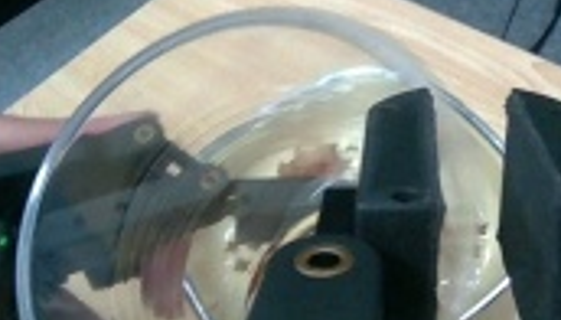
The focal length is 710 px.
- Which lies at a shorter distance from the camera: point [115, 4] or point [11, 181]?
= point [11, 181]
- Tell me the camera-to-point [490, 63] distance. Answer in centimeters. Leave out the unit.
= 49.8
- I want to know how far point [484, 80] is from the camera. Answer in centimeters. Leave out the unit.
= 49.1
